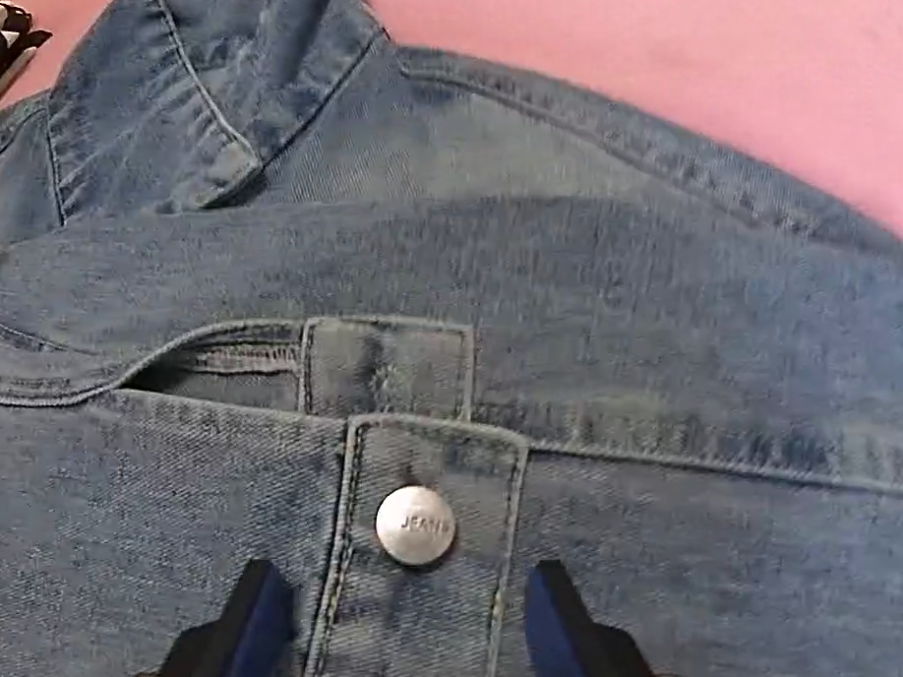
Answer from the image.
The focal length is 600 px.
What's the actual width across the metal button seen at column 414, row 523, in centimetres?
1.6 cm

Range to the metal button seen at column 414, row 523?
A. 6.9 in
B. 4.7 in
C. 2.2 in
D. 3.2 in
B

